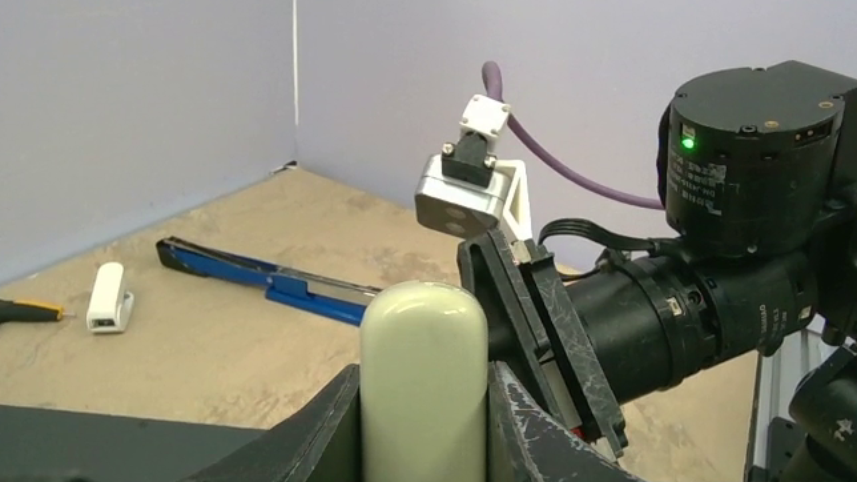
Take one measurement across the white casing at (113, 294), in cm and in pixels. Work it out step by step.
Physical span ≈ 6.5 cm
Opposite edges: (103, 332), (121, 266)
Span in pixels = √((121 - 103)² + (332 - 266)²) = 68 px
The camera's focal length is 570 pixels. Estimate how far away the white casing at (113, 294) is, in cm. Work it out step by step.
Depth = focal length · physical span / span in pixels = 570 · 6.5 / 68 = 54.5 cm
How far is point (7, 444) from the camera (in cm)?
37.0
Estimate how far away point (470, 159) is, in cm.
25.0
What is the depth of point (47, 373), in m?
0.48
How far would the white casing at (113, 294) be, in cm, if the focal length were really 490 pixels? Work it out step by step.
Depth = focal length · physical span / span in pixels = 490 · 6.5 / 68 = 46.8 cm
